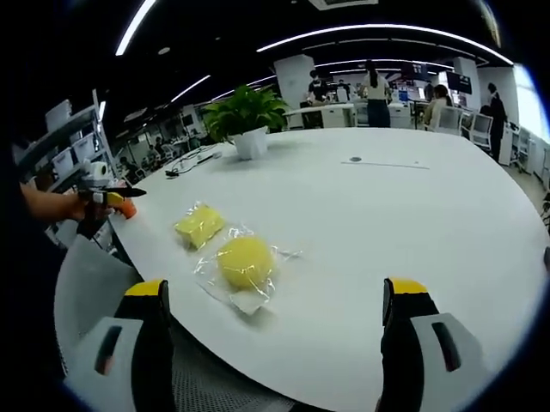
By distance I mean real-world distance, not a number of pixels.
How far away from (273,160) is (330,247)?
20.90 inches

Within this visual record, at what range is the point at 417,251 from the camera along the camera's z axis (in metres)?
0.201

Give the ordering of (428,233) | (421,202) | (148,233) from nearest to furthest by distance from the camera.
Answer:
(428,233)
(421,202)
(148,233)

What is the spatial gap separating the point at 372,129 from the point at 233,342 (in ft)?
3.841

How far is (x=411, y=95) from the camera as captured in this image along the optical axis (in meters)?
2.019

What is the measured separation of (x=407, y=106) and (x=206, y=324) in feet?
10.922

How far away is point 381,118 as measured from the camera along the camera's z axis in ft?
6.802

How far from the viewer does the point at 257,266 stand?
22.4cm

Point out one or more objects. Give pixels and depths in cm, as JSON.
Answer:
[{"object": "rounded block", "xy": [245, 260], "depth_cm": 23.1}, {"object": "white table", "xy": [412, 214], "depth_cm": 26.9}, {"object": "potted plant", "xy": [245, 120], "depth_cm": 67.6}, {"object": "squarish block", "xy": [199, 226], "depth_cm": 33.6}]

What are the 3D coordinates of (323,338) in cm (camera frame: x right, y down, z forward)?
(5.0, 14.5, 14.8)

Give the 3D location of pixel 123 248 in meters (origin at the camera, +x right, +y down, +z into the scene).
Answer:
(-0.472, 0.141, 0.398)

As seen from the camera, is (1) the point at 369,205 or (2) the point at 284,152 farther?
(2) the point at 284,152

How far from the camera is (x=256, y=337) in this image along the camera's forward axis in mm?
165

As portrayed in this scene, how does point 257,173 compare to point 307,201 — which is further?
point 257,173

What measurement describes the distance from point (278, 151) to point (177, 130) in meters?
6.164

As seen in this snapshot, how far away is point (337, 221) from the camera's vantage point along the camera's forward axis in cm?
31.5

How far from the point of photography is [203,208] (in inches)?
15.54

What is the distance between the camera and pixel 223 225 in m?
0.380
